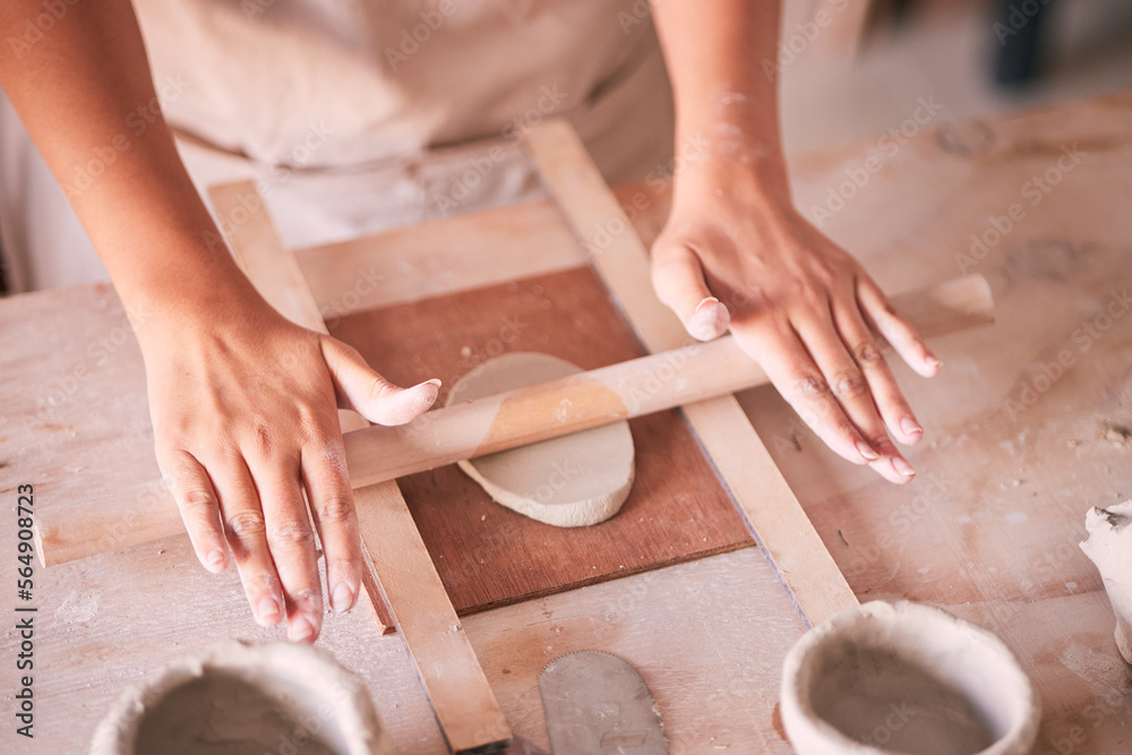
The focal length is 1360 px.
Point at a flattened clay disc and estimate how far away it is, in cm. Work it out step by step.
Pixel: (552, 462)
Opposite edges: (476, 369), (607, 518)
Apparent size = √((607 − 476)² + (518 − 369)²) = 198 px
Real size ≈ 9.4 cm
Depth = focal length × real size / apparent size = 1360 × 9.4 / 198 = 64.6 cm
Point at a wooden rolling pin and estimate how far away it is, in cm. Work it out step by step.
Pixel: (504, 425)
Opposite edges: (42, 540), (993, 302)
Apparent size = √((993 − 42)² + (540 − 302)²) = 980 px
Real size ≈ 46.1 cm
Depth = focal length × real size / apparent size = 1360 × 46.1 / 980 = 64.0 cm
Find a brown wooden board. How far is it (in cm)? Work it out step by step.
Pixel: (498, 532)
Opposite edges: (420, 301), (644, 569)
Apparent size = √((644 − 420)² + (569 − 301)²) = 349 px
Real size ≈ 16.6 cm
Depth = focal length × real size / apparent size = 1360 × 16.6 / 349 = 64.7 cm
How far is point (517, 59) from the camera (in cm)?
80.7
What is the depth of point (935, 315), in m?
0.697
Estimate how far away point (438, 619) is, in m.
0.582
